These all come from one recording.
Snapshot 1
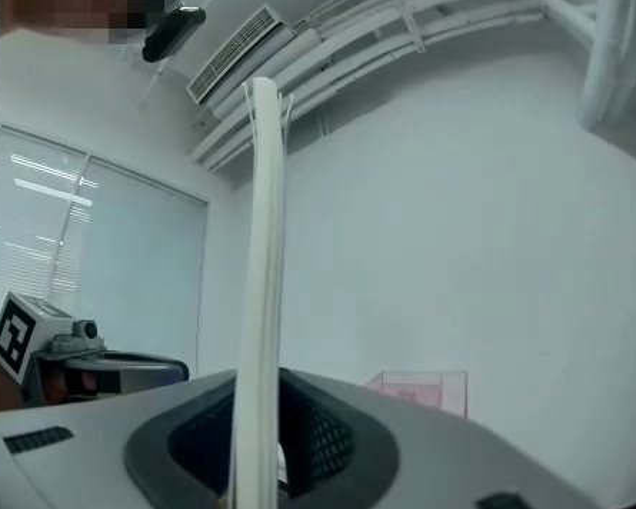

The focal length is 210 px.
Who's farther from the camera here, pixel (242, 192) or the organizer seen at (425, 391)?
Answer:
Pixel (242, 192).
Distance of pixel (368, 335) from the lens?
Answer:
1.06 metres.
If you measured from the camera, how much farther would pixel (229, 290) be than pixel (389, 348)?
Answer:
0.59 metres.
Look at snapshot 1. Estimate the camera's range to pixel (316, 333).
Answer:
1.19 metres.
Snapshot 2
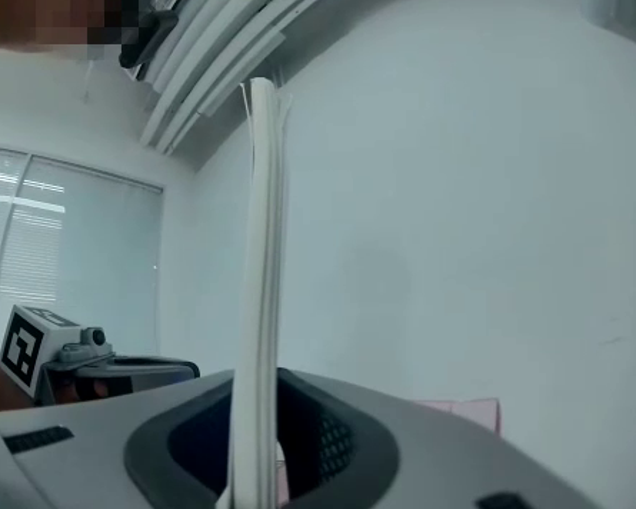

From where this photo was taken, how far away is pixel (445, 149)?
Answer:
0.62 metres.
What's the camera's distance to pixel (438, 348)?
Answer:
0.58 metres.
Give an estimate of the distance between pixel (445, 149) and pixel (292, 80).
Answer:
0.93 metres.
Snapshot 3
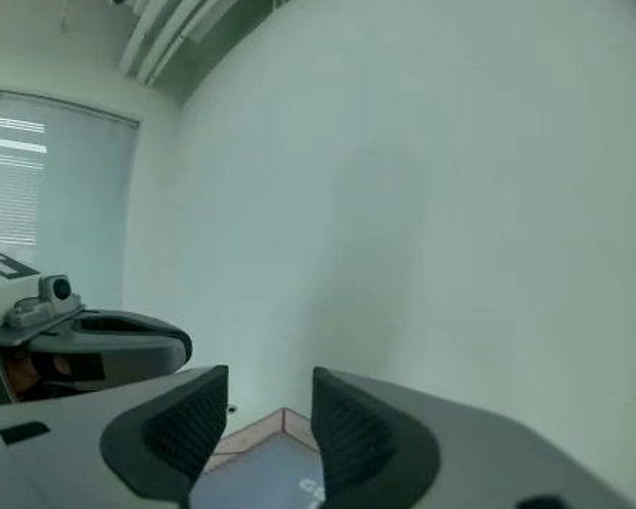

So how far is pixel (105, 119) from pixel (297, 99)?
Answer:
1.26 metres.
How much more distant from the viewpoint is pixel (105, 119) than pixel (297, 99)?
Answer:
0.18 metres.
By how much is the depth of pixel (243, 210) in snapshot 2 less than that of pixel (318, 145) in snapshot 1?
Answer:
0.36 metres.
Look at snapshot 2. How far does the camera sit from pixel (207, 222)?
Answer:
1.31 metres.
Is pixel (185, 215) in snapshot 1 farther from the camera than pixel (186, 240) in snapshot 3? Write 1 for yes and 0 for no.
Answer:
1
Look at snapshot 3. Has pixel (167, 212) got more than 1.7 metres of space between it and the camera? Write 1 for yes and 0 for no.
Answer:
0
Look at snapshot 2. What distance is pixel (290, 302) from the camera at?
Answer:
0.86 metres.
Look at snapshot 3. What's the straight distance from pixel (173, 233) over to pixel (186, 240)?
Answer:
0.17 metres.
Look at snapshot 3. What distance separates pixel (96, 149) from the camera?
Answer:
0.77 metres.
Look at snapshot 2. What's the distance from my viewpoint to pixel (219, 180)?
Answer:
1.33 metres.
